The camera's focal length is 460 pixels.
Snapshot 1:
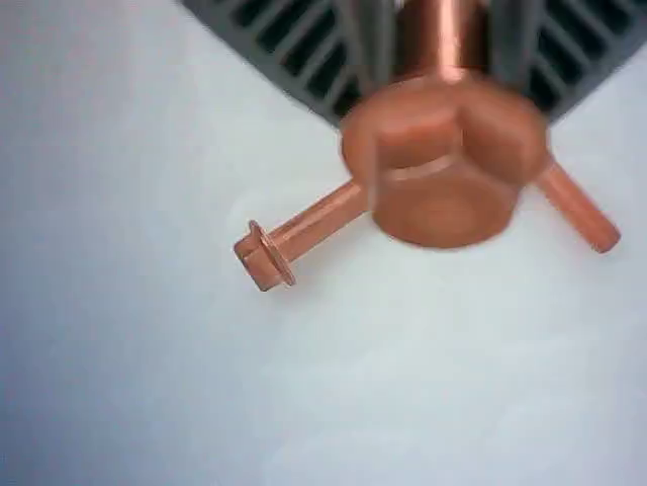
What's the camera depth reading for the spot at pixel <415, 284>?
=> From the viewpoint of this photo, the spot at pixel <415, 284> is 27.8 cm away.
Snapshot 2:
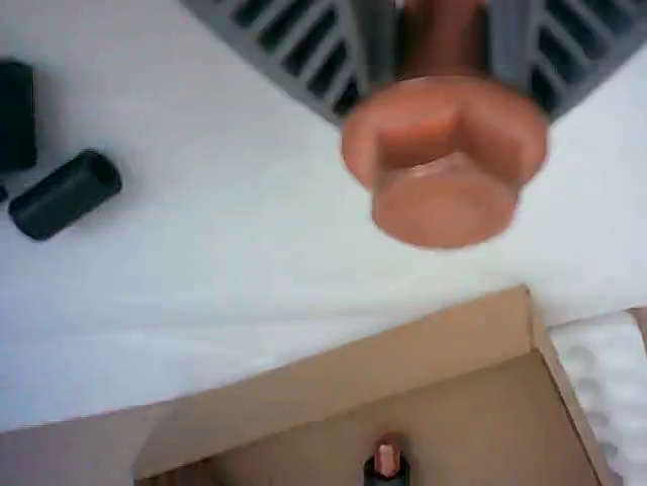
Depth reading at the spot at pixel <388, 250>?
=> Judging by eye, the spot at pixel <388, 250> is 23.2 cm from the camera.
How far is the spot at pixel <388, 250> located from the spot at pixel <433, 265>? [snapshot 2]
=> The spot at pixel <388, 250> and the spot at pixel <433, 265> are 2.3 cm apart.
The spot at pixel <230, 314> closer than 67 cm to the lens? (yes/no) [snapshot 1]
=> Yes
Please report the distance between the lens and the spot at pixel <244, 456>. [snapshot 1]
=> Seen from the camera, the spot at pixel <244, 456> lies at a depth of 29.4 cm.
